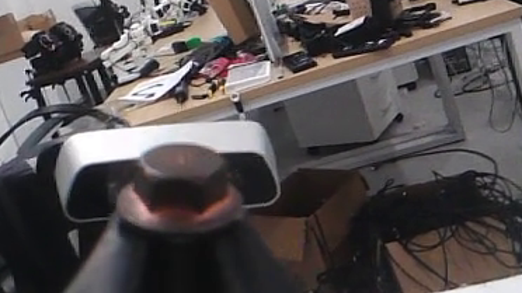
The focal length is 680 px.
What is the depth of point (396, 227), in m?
2.013
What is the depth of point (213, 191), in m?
0.105
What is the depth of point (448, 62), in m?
3.462
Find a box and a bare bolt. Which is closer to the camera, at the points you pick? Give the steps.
Box: pixel (303, 229), depth ≈ 209.1 cm
Bare bolt: pixel (178, 175), depth ≈ 10.4 cm
Compare the depths: 10.4 < 209.1
Closer: bare bolt
